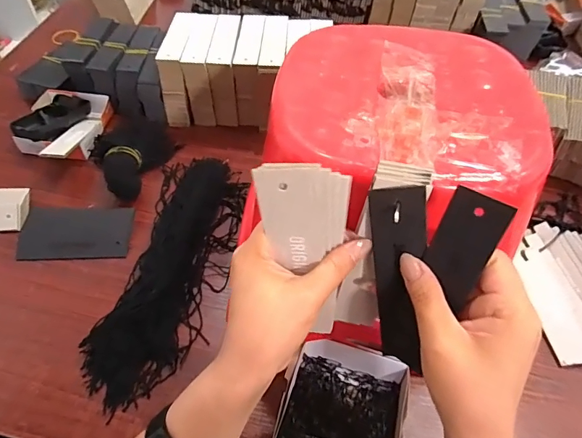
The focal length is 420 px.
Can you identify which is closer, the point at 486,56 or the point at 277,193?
the point at 277,193

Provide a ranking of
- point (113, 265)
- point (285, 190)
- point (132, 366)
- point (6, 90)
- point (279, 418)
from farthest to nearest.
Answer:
1. point (6, 90)
2. point (113, 265)
3. point (132, 366)
4. point (279, 418)
5. point (285, 190)

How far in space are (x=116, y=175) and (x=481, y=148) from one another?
1.356 feet

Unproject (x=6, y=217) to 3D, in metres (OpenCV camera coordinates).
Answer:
(-0.347, -0.001, 0.479)

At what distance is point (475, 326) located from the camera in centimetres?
23.4

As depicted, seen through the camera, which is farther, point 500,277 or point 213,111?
point 213,111

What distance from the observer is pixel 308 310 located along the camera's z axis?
24.1cm

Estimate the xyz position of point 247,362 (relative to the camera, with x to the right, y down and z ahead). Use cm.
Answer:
(-2.6, 8.2, 23.4)

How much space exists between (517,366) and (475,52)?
0.833 feet

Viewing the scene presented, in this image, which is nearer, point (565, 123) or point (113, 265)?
point (113, 265)

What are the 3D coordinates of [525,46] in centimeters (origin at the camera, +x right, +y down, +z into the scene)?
(37.4, -27.9, 72.3)

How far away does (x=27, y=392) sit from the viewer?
370 millimetres

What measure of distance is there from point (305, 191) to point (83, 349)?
0.309 metres

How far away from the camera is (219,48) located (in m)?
0.556

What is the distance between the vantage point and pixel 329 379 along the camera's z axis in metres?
0.395

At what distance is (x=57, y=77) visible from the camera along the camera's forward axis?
2.157ft

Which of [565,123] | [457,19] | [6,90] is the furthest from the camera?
[457,19]

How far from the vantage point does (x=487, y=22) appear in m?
0.704

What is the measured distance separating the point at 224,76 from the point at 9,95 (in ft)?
1.273

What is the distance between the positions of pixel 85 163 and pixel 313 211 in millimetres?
448

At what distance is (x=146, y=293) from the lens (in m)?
0.419

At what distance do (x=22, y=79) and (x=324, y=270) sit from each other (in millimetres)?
627

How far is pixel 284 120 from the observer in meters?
0.292
